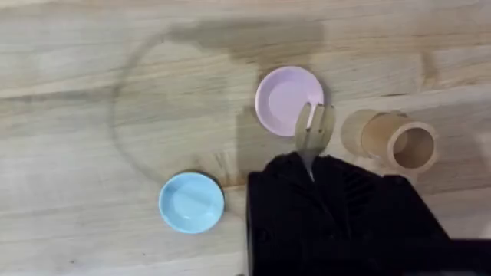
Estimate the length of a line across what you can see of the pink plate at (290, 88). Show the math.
Real size ≈ 7.9 cm
Edges: (262, 124), (310, 72)
Size in the image = √((310 − 262)² + (124 − 72)²) = 71 px
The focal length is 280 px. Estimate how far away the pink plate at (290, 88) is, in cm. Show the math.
Distance = focal length × real size / size in the image = 280 × 7.9 / 71 = 31.2 cm
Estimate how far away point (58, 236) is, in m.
0.35
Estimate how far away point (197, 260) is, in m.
0.37
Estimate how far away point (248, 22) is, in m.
0.31
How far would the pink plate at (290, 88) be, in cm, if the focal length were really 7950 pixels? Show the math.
Distance = focal length × real size / size in the image = 7950 × 7.9 / 71 = 884.6 cm
